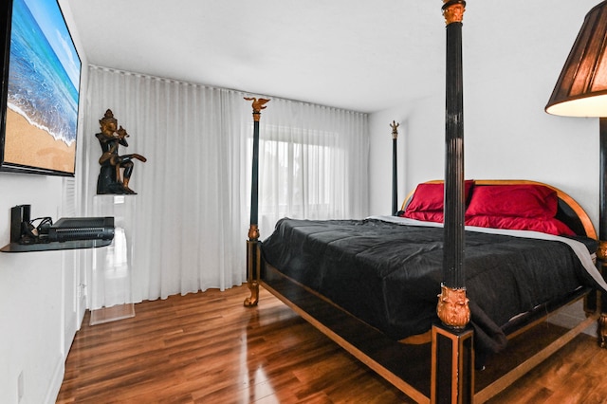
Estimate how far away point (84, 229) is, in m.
1.323
